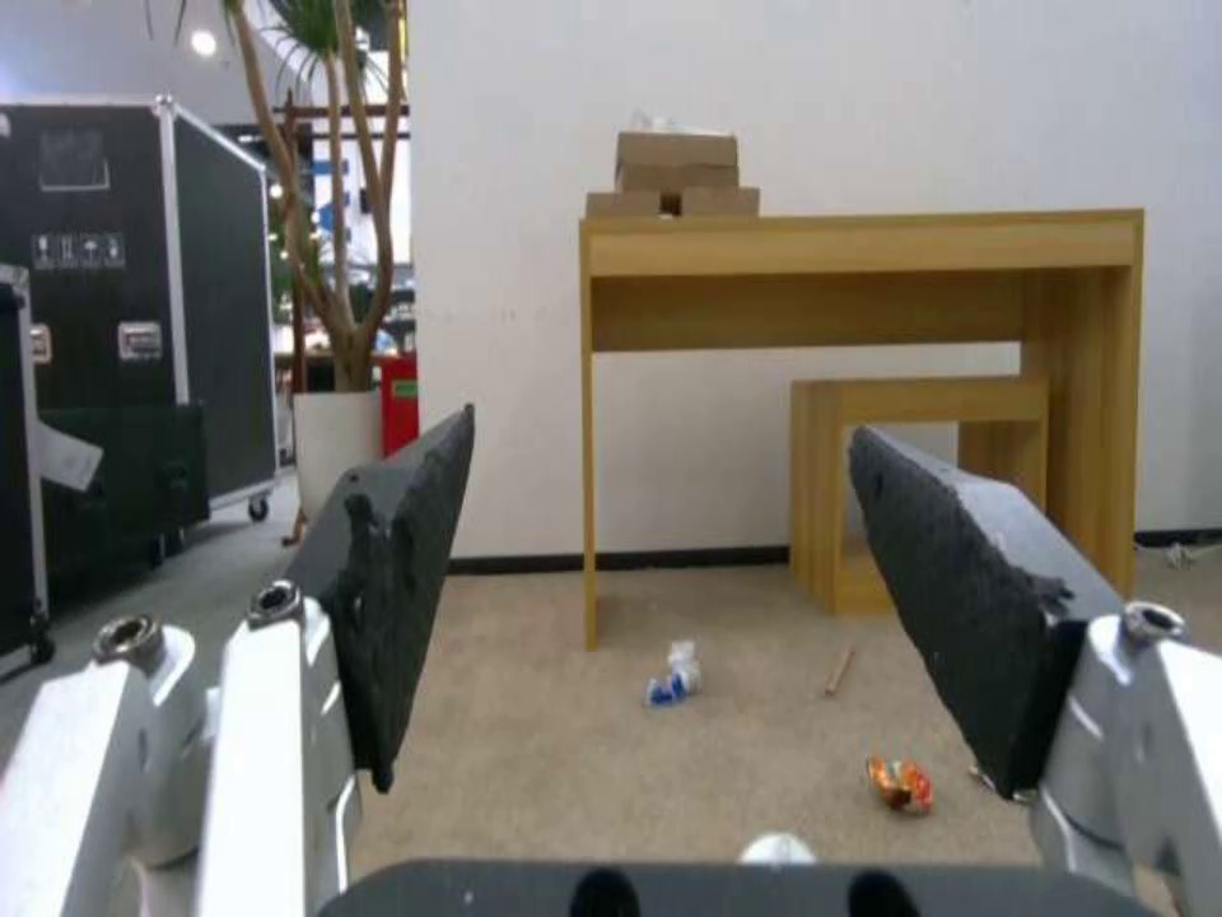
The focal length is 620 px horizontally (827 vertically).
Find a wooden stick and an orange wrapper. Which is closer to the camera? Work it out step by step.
Wooden stick: at (840, 668), depth: about 130.8 cm
Orange wrapper: at (900, 781), depth: about 89.2 cm
Compare the depths: 89.2 < 130.8
Closer: orange wrapper
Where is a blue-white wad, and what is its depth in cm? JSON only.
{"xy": [672, 675], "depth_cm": 122.9}
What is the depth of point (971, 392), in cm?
160.7
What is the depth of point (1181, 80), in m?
2.050
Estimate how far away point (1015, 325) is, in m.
1.799
